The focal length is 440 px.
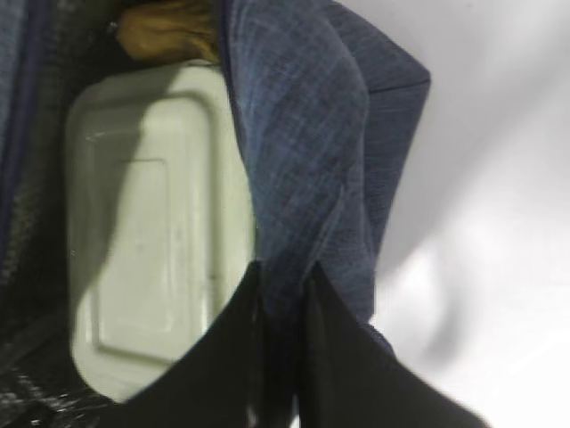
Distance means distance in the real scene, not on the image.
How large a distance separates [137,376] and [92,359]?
27 millimetres

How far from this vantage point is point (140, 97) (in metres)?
0.179

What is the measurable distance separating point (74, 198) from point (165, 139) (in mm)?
58

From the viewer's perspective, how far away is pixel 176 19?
0.603 feet

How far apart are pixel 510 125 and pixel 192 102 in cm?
15.1

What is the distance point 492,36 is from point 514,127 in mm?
45

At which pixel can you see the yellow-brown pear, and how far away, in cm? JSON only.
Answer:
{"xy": [164, 30], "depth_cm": 18.4}

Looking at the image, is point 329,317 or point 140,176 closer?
point 329,317

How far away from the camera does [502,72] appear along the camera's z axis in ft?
0.692

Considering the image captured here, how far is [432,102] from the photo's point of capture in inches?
8.88

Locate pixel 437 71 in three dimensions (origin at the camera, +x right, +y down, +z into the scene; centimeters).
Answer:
(7.6, -6.4, 22.3)

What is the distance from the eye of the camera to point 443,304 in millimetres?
235

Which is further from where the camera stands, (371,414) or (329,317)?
(329,317)

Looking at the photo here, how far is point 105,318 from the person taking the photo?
19.2 cm

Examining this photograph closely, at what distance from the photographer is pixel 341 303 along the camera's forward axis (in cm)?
9.4

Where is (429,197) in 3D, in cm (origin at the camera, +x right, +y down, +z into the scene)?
(7.6, 0.0, 23.2)

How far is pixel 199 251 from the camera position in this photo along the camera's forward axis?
16.6 centimetres
